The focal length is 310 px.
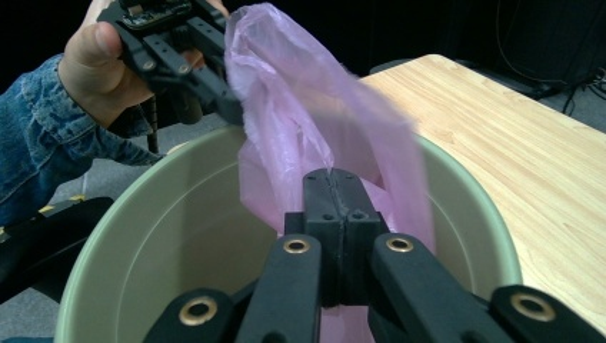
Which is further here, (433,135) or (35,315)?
(35,315)

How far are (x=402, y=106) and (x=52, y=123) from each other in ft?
1.633

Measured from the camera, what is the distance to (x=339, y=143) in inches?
5.04

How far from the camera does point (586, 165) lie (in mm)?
404

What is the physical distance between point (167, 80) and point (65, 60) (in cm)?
15.0

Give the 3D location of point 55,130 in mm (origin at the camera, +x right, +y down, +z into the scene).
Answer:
(-254, -43, 317)

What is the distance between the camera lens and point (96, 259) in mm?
168

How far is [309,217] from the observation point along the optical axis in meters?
0.080

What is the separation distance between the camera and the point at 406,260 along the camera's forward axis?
6.4 cm

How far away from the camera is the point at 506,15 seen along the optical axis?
1367 millimetres

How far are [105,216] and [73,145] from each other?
209mm

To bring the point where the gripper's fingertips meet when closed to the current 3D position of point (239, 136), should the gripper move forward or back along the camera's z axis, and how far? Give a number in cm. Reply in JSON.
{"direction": "forward", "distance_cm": 10.4}

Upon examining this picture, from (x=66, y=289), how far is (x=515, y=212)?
43.3 cm

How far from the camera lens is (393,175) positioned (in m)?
0.123

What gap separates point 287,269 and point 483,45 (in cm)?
180.7

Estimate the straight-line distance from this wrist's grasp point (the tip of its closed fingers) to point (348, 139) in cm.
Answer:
2.8

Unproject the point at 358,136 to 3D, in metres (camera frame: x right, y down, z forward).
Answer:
(0.023, -0.015, 0.127)

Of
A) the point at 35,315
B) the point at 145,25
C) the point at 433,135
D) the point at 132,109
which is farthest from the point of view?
the point at 35,315

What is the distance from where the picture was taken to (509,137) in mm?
460

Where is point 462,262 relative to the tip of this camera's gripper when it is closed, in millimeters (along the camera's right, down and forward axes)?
(76, 39, 51)

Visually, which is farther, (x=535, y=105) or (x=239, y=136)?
(x=535, y=105)

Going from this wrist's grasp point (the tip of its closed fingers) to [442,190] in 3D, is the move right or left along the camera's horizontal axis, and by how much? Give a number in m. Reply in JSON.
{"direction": "right", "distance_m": 0.071}

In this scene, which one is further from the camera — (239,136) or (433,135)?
(433,135)

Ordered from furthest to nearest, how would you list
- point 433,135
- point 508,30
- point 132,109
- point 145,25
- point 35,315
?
point 508,30, point 35,315, point 433,135, point 132,109, point 145,25

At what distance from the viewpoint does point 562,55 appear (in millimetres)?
1349

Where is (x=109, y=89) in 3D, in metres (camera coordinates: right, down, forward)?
(-0.182, -0.079, 0.291)

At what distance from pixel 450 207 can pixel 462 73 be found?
1.734 ft
